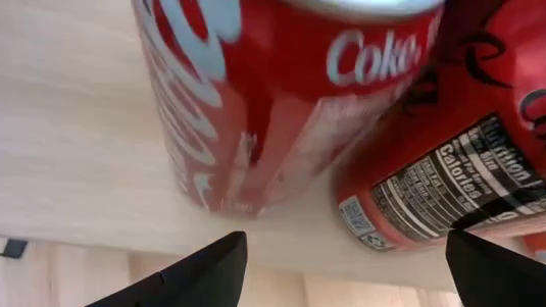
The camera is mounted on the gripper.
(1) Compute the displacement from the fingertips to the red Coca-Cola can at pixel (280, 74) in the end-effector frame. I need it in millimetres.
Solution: left 17 / up 53 / back 36
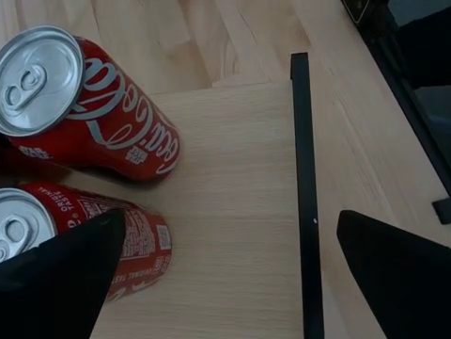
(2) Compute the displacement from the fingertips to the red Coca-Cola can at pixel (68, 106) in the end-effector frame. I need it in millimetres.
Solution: left 68 / up 38 / forward 31
